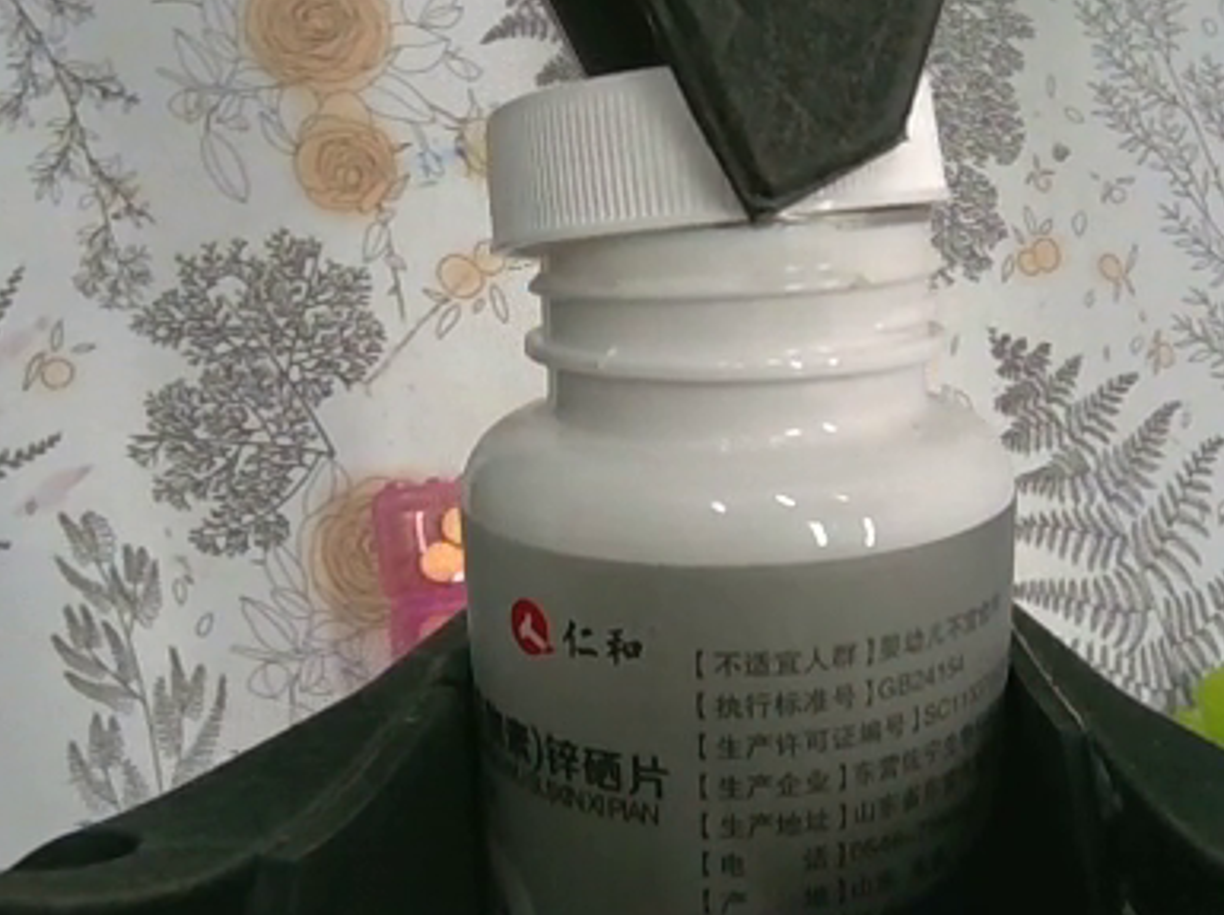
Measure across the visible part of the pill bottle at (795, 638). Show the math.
True size ≈ 4.6 cm
Edges: (472, 638), (1009, 638)
Apparent size = 1009 − 472 = 537 px
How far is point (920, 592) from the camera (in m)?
0.098
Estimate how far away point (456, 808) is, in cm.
10.8
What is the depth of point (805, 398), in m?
0.098
